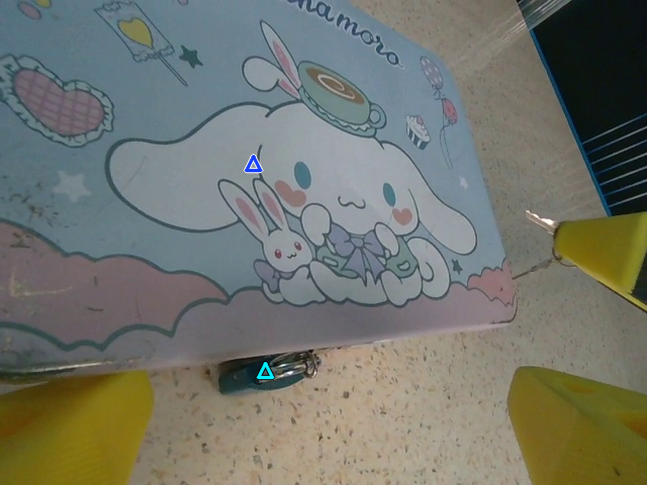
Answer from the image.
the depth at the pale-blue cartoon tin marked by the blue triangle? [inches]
3.9in

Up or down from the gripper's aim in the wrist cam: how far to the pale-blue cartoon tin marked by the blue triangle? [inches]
up by 1.8in

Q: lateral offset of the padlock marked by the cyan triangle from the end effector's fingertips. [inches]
left by 0.9in

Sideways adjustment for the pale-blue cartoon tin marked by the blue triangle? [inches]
left by 0.8in

